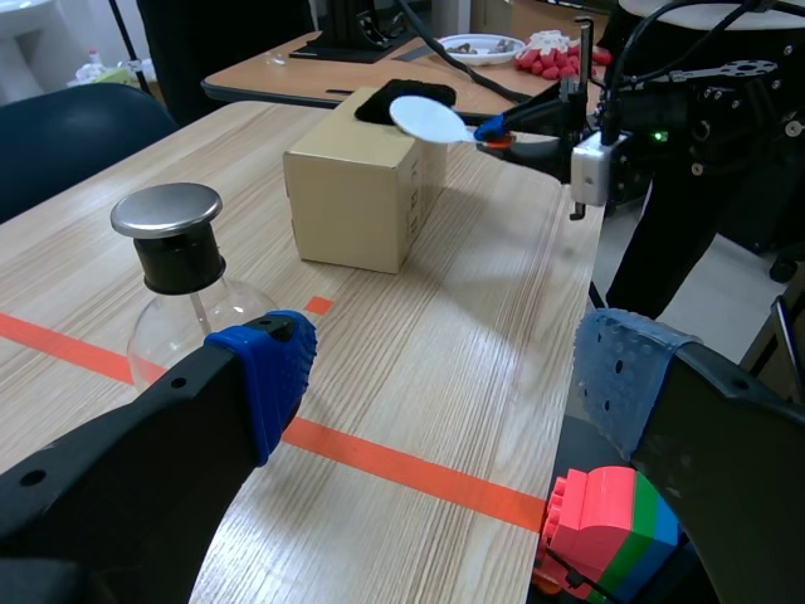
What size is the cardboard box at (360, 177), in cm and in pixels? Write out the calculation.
Actual size ≈ 13.4 cm
Endpoints: (316, 260), (388, 126)
Size in pixels = √((388 - 316)² + (260 - 126)²) = 152 px
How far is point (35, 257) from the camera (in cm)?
47.1
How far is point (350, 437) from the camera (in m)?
0.313
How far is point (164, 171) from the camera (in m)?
0.604
